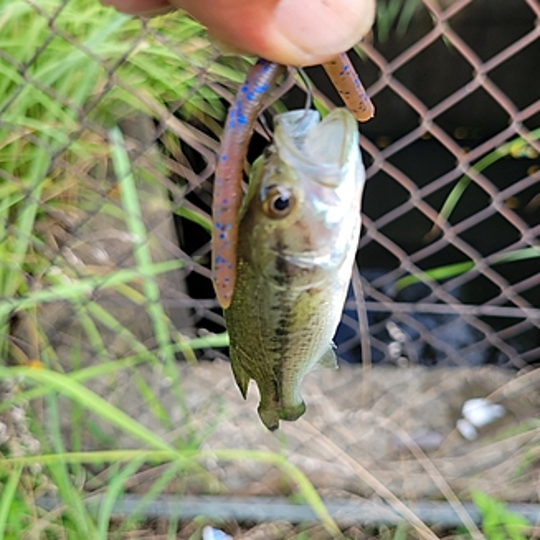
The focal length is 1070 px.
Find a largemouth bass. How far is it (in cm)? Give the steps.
Position in the image: (294, 258)
Opposite edges: (268, 426), (317, 116)
Size in pixels = √((317 − 268)² + (426 − 116)²) = 314 px
Actual size ≈ 6.1 cm
Distance = focal length × actual size / size in pixels = 1070 × 6.1 / 314 = 20.8 cm
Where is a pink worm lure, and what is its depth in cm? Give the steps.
Position in the image: (240, 149)
Opposite edges: (217, 298), (342, 53)
Size in pixels = √((342 − 217)² + (298 − 53)²) = 275 px
Actual size ≈ 4.6 cm
Distance = focal length × actual size / size in pixels = 1070 × 4.6 / 275 = 17.9 cm
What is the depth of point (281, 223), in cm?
20.3
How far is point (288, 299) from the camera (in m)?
0.212
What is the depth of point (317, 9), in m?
0.189
